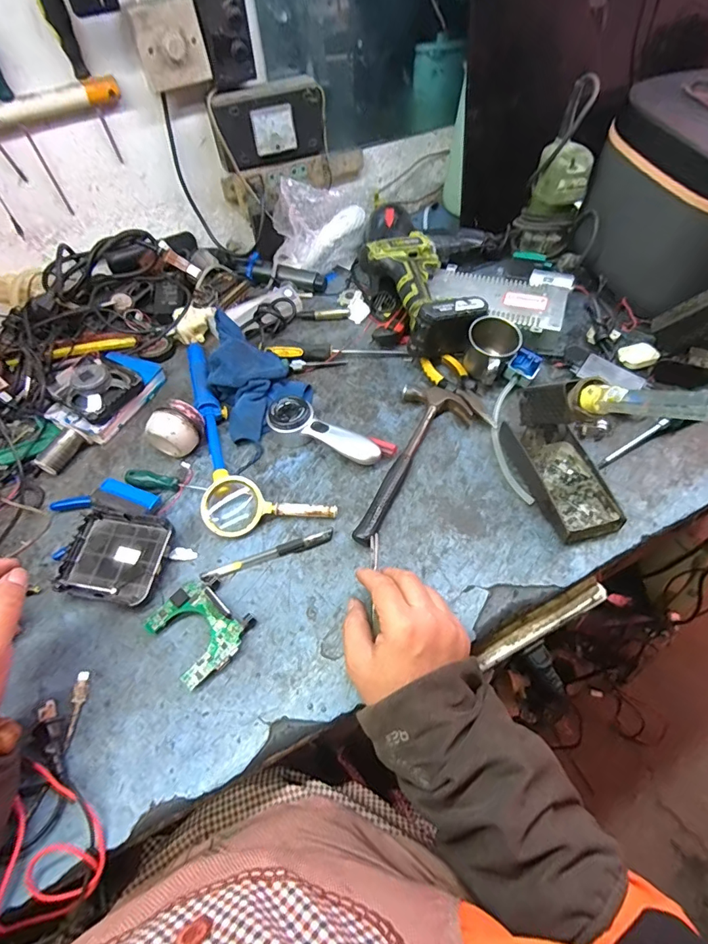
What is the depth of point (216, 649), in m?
0.436
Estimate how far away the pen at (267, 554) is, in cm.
49.7
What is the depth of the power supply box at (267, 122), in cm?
73.0
